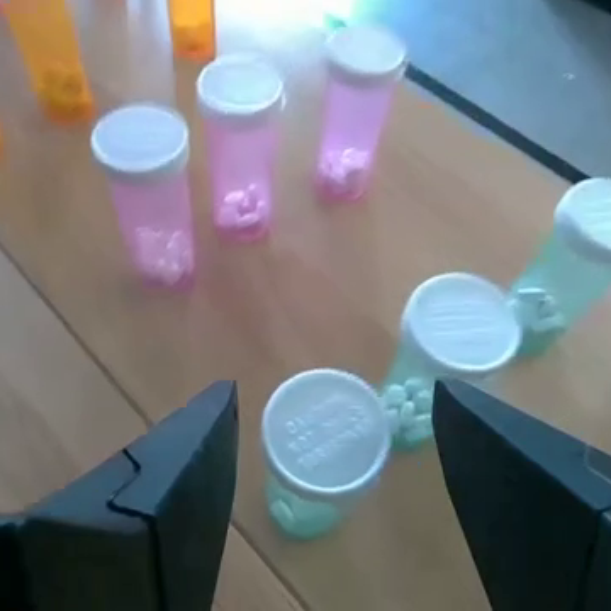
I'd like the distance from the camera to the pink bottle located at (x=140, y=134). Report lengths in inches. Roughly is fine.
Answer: 6in, roughly.
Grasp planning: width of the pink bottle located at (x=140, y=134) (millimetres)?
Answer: About 22mm across.
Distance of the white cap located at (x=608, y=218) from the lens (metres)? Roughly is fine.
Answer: 0.15m, roughly.
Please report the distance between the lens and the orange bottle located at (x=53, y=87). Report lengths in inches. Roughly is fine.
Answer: Roughly 9in.
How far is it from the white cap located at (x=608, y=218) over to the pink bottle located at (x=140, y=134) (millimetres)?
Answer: Around 129mm.
